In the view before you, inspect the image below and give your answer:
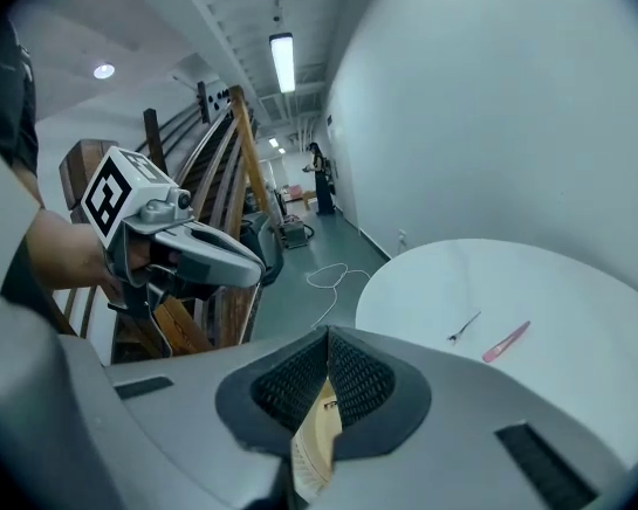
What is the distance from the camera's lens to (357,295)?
1.483 metres

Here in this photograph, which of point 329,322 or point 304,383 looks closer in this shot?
point 304,383

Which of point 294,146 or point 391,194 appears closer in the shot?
point 391,194

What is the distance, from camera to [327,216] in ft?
12.653

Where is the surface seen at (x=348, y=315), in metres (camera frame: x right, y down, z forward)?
(0.222, 0.468, 1.318)

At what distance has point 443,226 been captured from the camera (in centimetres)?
81.3

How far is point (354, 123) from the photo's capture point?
1.609 m

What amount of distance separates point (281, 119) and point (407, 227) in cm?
388.0

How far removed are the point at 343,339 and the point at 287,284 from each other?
1839 mm

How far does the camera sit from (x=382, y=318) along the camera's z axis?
0.298 m

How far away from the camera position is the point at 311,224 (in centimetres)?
360.2

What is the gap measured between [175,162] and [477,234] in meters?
3.848

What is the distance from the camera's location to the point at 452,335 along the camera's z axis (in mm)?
223

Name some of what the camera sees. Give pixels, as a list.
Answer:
- clip (506, 343)

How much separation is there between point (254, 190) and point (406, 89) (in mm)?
2079

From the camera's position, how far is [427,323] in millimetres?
259

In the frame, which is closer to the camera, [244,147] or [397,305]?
[397,305]

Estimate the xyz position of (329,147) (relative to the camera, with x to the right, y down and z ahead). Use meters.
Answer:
(0.183, -2.073, 3.055)
